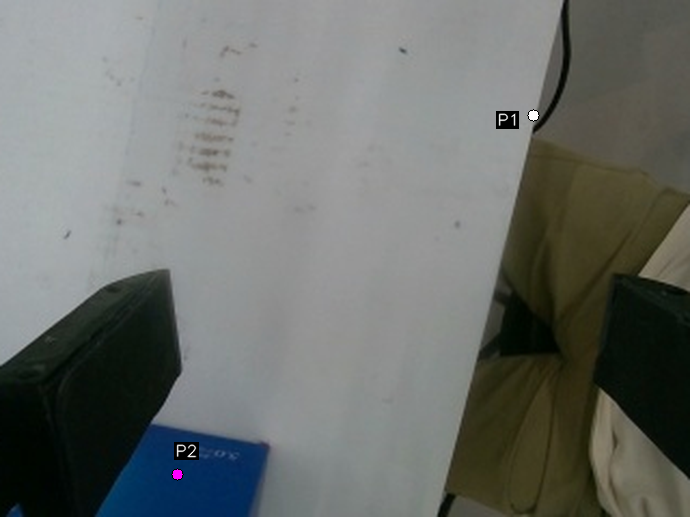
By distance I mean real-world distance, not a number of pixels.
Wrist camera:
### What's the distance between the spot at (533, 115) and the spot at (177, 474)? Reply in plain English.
It's about 36.7 centimeters.

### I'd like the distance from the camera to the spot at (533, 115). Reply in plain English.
Around 37.0 centimeters.

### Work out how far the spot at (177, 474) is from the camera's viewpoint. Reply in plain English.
It's about 29.8 centimeters away.

